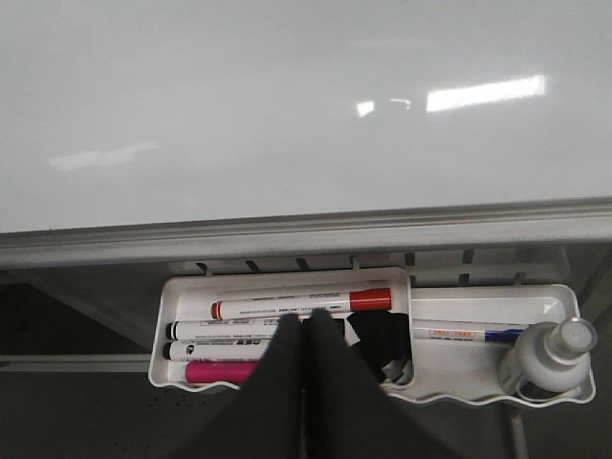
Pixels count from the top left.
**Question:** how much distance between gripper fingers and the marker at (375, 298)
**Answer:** 24.1 centimeters

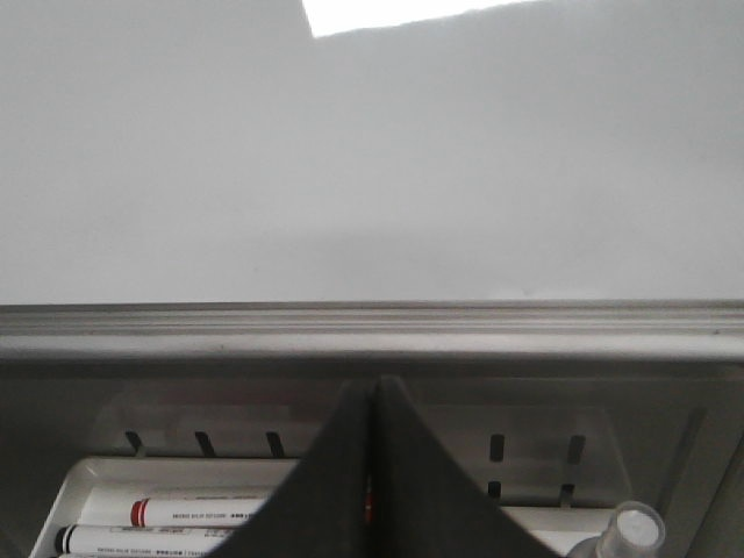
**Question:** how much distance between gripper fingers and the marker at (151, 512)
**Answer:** 24.9 centimeters

